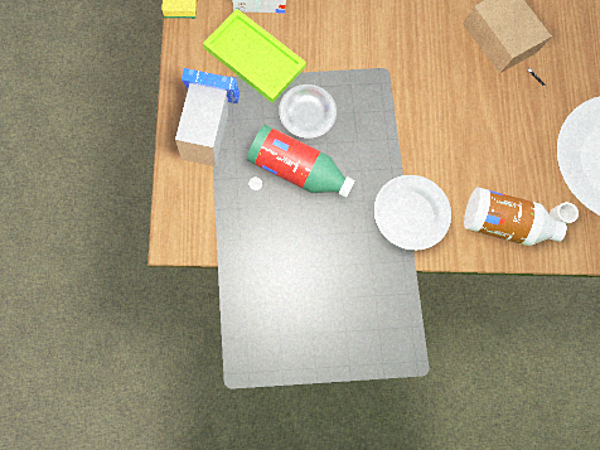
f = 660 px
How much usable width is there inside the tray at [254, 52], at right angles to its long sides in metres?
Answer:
About 0.07 m.
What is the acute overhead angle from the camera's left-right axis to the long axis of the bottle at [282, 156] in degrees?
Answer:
About 26 deg.
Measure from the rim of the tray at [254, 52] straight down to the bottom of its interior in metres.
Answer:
About 0.01 m.
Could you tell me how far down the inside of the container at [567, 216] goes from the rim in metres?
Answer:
About 0.03 m.
